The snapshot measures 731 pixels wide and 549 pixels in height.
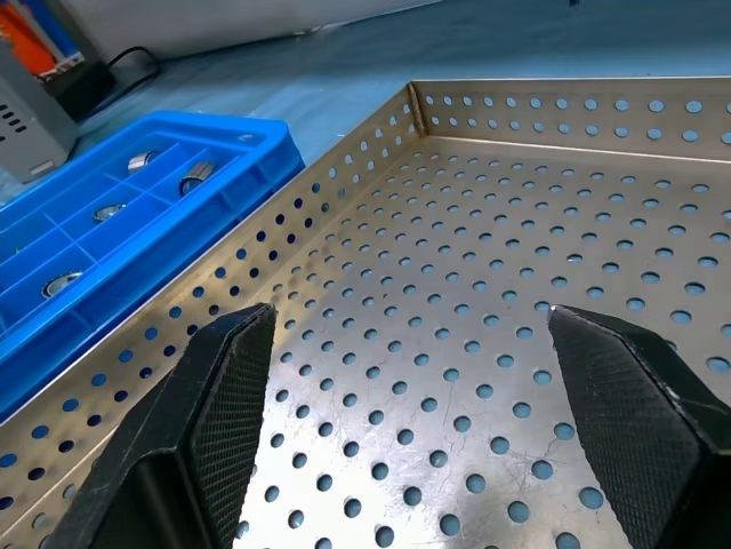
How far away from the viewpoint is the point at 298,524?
15.6 centimetres

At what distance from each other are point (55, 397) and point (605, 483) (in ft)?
0.682

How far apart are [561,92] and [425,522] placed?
0.210 meters

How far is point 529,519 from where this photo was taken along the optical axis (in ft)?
0.429

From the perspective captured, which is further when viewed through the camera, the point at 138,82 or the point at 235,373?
the point at 138,82

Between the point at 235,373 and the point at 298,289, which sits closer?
the point at 235,373

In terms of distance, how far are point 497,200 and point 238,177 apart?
0.136 m

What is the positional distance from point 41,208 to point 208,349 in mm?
377

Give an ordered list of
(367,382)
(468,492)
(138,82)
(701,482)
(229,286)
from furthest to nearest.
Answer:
(138,82), (229,286), (367,382), (468,492), (701,482)

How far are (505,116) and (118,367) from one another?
9.53 inches

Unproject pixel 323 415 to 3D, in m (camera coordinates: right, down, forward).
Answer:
(-0.016, 0.053, 0.180)

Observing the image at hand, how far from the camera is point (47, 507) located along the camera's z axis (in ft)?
0.643

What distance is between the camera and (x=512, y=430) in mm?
149

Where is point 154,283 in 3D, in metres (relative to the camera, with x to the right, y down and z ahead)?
(-0.104, 0.001, 0.222)

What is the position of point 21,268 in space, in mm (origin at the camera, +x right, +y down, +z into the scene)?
(-247, -10, 320)

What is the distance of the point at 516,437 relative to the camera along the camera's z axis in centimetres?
14.7

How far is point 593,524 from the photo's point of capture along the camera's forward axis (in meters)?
0.125

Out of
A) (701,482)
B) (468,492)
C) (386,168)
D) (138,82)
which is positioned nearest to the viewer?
(701,482)

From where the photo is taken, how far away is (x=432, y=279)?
21.0cm

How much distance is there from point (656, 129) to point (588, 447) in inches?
7.29

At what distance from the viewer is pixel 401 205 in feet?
0.855

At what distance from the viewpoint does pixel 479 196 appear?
24.0cm

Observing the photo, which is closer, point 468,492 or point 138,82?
point 468,492
